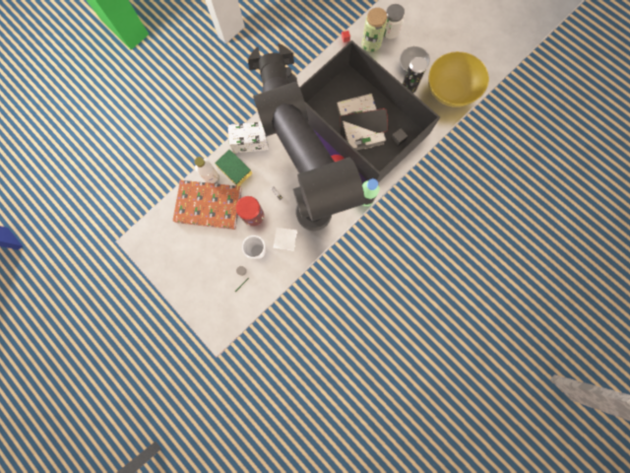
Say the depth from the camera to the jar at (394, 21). Close to 134cm.
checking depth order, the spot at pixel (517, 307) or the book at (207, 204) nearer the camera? The book at (207, 204) is closer.
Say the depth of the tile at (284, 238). I'd say 129cm.
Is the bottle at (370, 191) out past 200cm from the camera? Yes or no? No
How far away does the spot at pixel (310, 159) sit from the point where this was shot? 72cm, roughly.
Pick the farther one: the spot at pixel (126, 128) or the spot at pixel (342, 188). The spot at pixel (126, 128) lies farther out.
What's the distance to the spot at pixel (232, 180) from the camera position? That's 129cm.
